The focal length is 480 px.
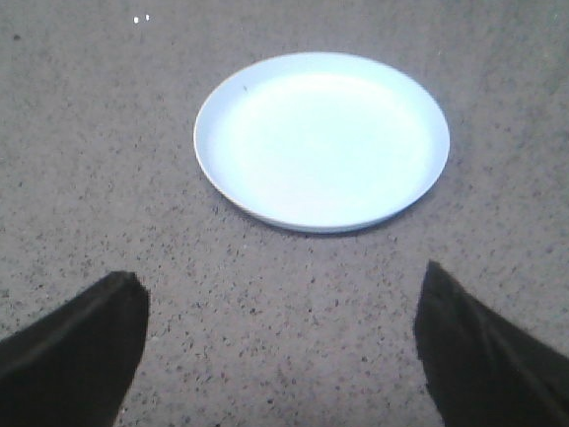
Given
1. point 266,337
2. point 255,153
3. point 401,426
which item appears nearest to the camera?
point 401,426

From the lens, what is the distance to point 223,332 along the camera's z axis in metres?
0.278

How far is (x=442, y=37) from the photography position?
0.451 m

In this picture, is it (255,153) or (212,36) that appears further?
(212,36)

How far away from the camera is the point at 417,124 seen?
367mm

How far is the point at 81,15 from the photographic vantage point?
19.22 inches

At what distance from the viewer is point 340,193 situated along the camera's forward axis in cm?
33.8

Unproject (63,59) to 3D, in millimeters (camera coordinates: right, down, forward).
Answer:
(-202, -141, 441)

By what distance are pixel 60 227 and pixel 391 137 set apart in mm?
246

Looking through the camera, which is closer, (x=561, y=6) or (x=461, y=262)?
(x=461, y=262)

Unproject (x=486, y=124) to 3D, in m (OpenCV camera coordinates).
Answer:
(0.157, -0.069, 0.377)

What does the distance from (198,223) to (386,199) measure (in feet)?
0.424

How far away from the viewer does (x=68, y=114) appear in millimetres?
394

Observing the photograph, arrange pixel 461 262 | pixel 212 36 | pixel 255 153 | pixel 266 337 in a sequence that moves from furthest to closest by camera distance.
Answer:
pixel 212 36, pixel 255 153, pixel 461 262, pixel 266 337

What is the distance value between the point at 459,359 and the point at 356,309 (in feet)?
0.639

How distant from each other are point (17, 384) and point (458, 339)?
0.075 meters

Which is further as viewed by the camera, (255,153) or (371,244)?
(255,153)

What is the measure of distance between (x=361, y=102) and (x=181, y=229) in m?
0.181

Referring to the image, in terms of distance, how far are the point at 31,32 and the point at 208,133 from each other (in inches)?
9.87

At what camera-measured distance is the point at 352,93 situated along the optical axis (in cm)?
39.9

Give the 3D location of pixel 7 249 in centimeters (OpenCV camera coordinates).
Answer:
(-17.9, 2.3, 31.6)

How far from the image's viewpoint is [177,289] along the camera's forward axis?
0.295m

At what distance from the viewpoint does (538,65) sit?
0.420 m
